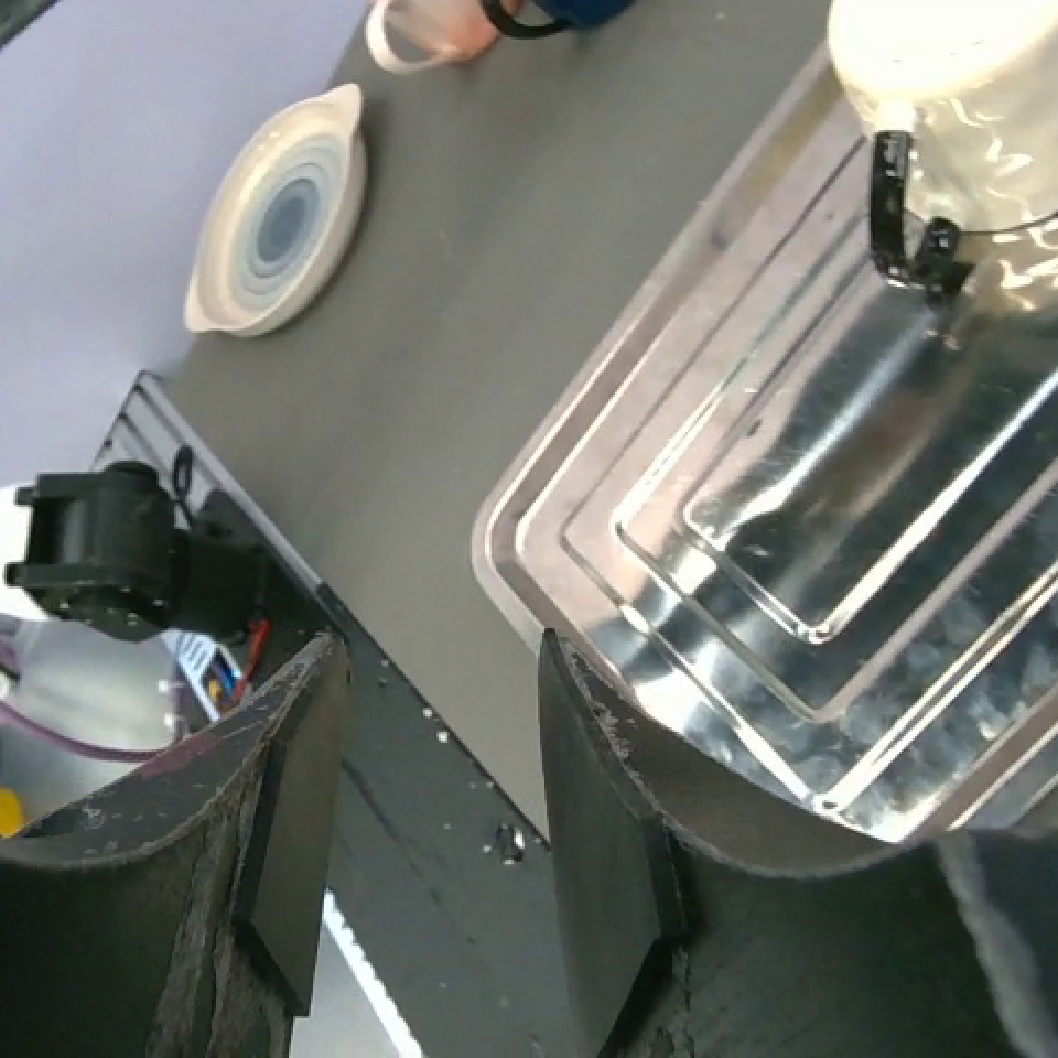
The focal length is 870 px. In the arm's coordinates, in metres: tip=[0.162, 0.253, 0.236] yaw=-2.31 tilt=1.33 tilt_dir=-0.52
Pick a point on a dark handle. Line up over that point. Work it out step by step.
Dark handle: pixel (933, 270)
Spot straight below the gripper: (856, 769)
Offset right in the image ≈ 0.062 m
Offset up in the image ≈ 0.172 m
Image right, in the arm's axes = (cos(yaw), sin(yaw)) = (cos(-2.31), sin(-2.31)) = (-0.674, -0.739)
Image up, in the arm's axes = (-sin(yaw), cos(yaw)) = (0.739, -0.674)
Move = offset right × image right + offset up × image up = 0.062 × (-0.674, -0.739) + 0.172 × (0.739, -0.674) = (0.085, -0.162) m
Target = tip + move = (0.162, 0.253) + (0.085, -0.162) = (0.247, 0.091) m
Distance to move = √(0.085² + (-0.162)²) = 0.183 m
Lined up to begin with (within 0.02 m)? 0.183 ≥ 0.02, so no
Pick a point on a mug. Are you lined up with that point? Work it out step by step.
Mug: pixel (1001, 109)
Spot straight below the gripper: (856, 769)
Offset right in the image ≈ 0.097 m
Offset up in the image ≈ 0.185 m
Image right, in the arm's axes = (cos(yaw), sin(yaw)) = (cos(-2.31), sin(-2.31)) = (-0.674, -0.739)
Image up, in the arm's axes = (-sin(yaw), cos(yaw)) = (0.739, -0.674)
Move = offset right × image right + offset up × image up = 0.097 × (-0.674, -0.739) + 0.185 × (0.739, -0.674) = (0.071, -0.196) m
Target = tip + move = (0.162, 0.253) + (0.071, -0.196) = (0.233, 0.057) m
Distance to move = √(0.071² + (-0.196)²) = 0.208 m
Lined up (within 0.02 m)? 0.208 ≥ 0.02, so no
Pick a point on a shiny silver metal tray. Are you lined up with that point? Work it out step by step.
Shiny silver metal tray: pixel (849, 519)
Spot straight below the gripper: (856, 769)
Offset right in the image ≈ 0.013 m
Offset up in the image ≈ 0.092 m
Image right, in the arm's axes = (cos(yaw), sin(yaw)) = (cos(-2.31), sin(-2.31)) = (-0.674, -0.739)
Image up, in the arm's axes = (-sin(yaw), cos(yaw)) = (0.739, -0.674)
Move = offset right × image right + offset up × image up = 0.013 × (-0.674, -0.739) + 0.092 × (0.739, -0.674) = (0.059, -0.072) m
Target = tip + move = (0.162, 0.253) + (0.059, -0.072) = (0.221, 0.181) m
Distance to move = √(0.059² + (-0.072)²) = 0.093 m
Lined up (within 0.02 m)? 0.093 ≥ 0.02, so no
